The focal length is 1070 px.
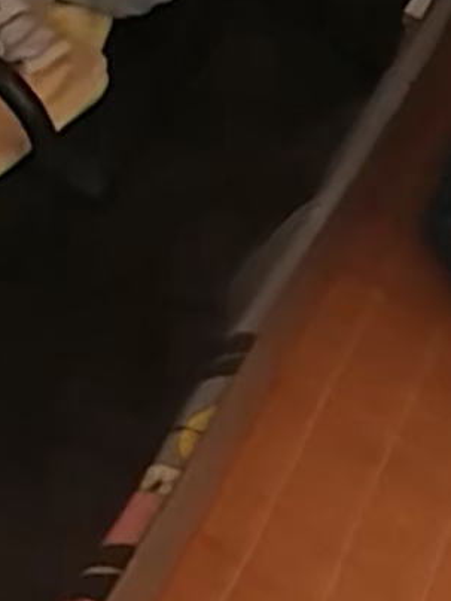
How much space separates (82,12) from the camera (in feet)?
4.424

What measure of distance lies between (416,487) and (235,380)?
0.181 m

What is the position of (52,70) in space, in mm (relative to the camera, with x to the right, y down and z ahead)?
(-202, -268, 1219)

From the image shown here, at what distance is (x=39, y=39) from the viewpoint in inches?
49.46

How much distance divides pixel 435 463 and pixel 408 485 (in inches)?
1.25

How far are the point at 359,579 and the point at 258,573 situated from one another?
8.2 cm

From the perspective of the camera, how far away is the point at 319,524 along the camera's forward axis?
92.4 centimetres

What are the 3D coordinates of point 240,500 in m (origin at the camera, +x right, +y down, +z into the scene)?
(0.012, 0.167, 0.933)

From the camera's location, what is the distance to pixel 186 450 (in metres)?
0.956

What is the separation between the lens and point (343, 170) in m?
1.154

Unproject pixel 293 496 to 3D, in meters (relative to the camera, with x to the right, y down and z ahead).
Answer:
(0.057, 0.163, 0.934)

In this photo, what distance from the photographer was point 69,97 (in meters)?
1.220

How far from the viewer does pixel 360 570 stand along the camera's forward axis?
2.992ft

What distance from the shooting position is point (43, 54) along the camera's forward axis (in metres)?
1.220

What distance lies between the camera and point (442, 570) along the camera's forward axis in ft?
3.010

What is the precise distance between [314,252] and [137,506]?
1.093 ft
